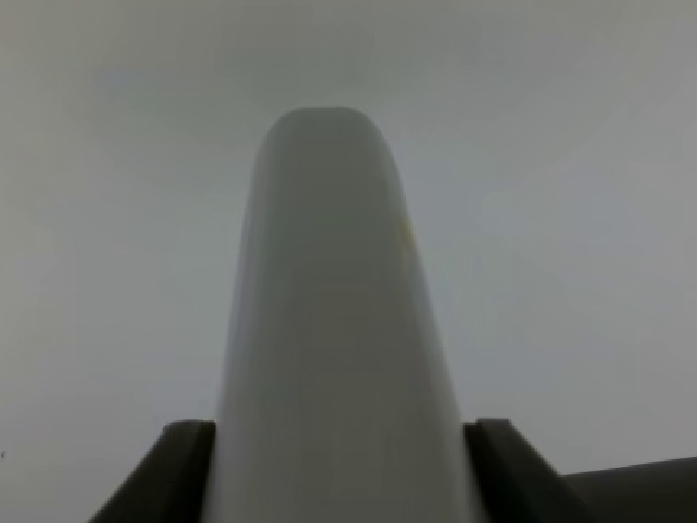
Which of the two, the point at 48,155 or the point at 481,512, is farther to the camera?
the point at 48,155

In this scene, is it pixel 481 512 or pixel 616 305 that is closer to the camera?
pixel 481 512

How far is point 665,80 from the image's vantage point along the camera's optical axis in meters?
0.29

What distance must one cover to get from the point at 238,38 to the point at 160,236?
76mm

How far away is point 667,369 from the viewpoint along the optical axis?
348mm

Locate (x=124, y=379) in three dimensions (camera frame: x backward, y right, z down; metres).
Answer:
(-0.332, -0.085, 0.045)

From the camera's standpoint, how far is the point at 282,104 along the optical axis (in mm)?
290

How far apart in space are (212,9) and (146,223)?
7.8cm

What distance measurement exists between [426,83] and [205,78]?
7.3 centimetres

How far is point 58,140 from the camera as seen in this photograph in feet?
0.95

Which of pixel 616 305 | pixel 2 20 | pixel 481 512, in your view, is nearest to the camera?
pixel 481 512

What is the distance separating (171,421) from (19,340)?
6.5 centimetres

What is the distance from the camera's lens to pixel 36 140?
0.29 m

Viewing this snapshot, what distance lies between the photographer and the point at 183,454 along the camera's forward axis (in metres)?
0.11

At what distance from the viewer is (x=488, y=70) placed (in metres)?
0.29

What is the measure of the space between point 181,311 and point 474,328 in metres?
0.11

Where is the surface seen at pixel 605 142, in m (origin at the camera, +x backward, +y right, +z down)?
(-0.304, 0.088, -0.041)

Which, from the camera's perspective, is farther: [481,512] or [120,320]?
[120,320]

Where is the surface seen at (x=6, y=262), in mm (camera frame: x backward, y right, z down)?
(-308, -121, 0)

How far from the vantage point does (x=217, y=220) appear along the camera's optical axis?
307 millimetres

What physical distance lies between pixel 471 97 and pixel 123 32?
115 mm

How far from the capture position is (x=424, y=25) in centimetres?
28.1

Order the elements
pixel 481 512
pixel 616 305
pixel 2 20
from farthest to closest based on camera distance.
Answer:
pixel 616 305 → pixel 2 20 → pixel 481 512
